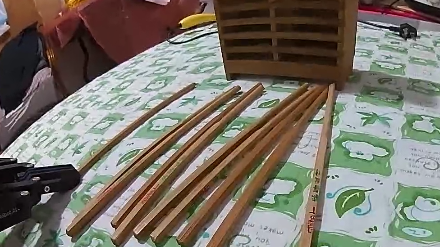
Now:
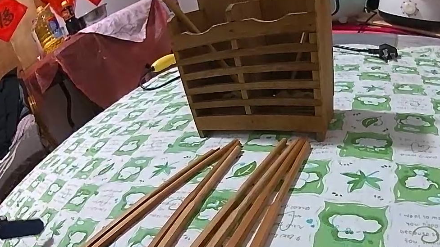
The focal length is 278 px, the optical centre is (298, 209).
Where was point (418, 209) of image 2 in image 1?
[422, 146]
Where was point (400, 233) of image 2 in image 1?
[404, 160]
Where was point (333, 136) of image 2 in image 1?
[351, 88]
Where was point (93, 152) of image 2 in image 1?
[119, 90]
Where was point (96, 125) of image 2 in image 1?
[121, 70]
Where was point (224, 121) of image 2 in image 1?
[252, 66]
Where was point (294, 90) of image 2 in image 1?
[320, 42]
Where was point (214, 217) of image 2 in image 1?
[238, 134]
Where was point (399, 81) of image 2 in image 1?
[415, 55]
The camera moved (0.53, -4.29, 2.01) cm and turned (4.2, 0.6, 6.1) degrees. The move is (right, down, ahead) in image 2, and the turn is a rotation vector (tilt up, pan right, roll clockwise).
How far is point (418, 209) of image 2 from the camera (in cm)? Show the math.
Same point in image 1: (422, 146)
Lens distortion: too large to triangulate
Estimated depth ≈ 17.3 cm
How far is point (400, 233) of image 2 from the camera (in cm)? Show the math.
Same point in image 1: (404, 160)
Lens distortion: too large to triangulate
Estimated depth ≈ 16.3 cm
